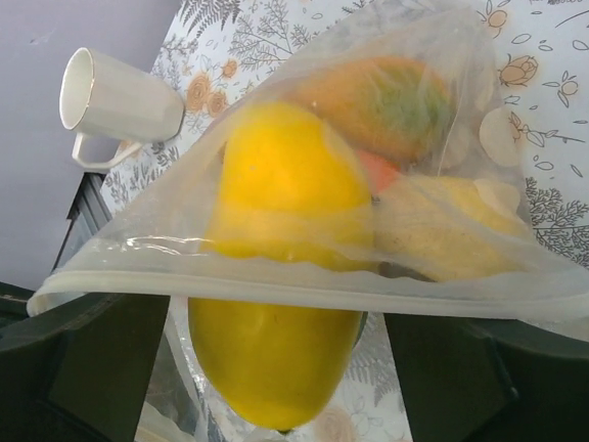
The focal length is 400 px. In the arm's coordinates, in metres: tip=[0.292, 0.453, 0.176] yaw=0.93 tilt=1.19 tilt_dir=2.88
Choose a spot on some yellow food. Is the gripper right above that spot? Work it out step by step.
Yellow food: at (292, 203)
Spot straight below the gripper: (436, 274)
Offset right in the image ≈ 0.022 m (measured in the arm's xy plane; from this camera angle, the point appears left of the landing spot)
Offset up in the image ≈ 0.019 m
Image right, in the arm's axes = (cos(yaw), sin(yaw)) = (cos(0.93), sin(0.93)) = (0.598, 0.802)
Image up, in the arm's axes = (-sin(yaw), cos(yaw)) = (-0.802, 0.598)
Move = offset right × image right + offset up × image up = 0.022 × (0.598, 0.802) + 0.019 × (-0.802, 0.598) = (-0.002, 0.029) m
Goal = tip + move = (0.292, 0.453) + (-0.002, 0.029) = (0.290, 0.482) m
Length of the move = √((-0.002)² + 0.029²) = 0.029 m
Lined up (within 0.02 m)? 0.029 ≥ 0.02, so no
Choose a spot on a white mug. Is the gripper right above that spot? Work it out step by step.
White mug: at (110, 98)
Spot straight below the gripper: (436, 274)
Offset right in the image ≈ -0.268 m
Offset up in the image ≈ 0.172 m
Image right, in the arm's axes = (cos(yaw), sin(yaw)) = (cos(0.93), sin(0.93)) = (0.598, 0.802)
Image up, in the arm's axes = (-sin(yaw), cos(yaw)) = (-0.802, 0.598)
Move = offset right × image right + offset up × image up = -0.268 × (0.598, 0.802) + 0.172 × (-0.802, 0.598) = (-0.298, -0.112) m
Goal = tip + move = (0.292, 0.453) + (-0.298, -0.112) = (-0.006, 0.341) m
Length of the move = √((-0.298)² + (-0.112)²) = 0.318 m
Lined up (within 0.02 m)? 0.318 ≥ 0.02, so no
